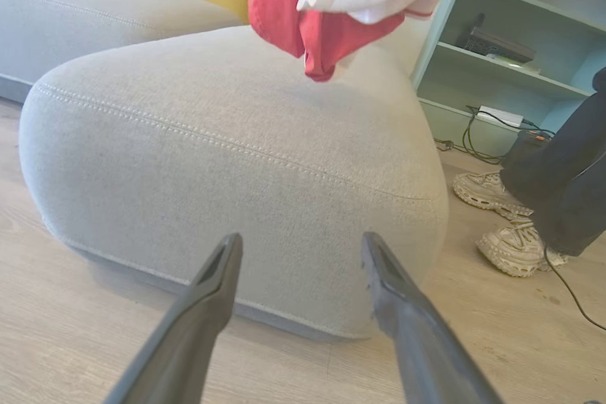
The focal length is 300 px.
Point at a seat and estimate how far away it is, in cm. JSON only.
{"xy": [214, 177], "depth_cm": 33.0}
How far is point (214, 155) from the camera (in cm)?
32.5
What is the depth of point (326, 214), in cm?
32.7
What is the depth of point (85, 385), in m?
0.392
